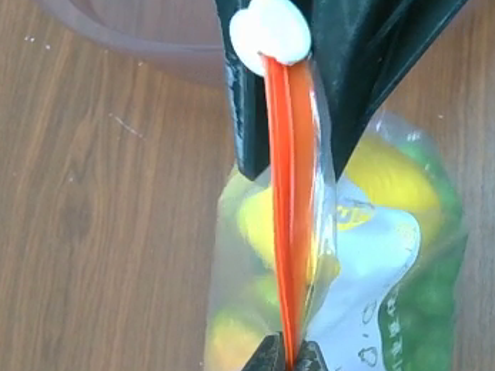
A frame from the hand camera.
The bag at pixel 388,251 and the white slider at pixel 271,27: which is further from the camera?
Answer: bag
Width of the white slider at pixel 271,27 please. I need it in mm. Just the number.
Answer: 16
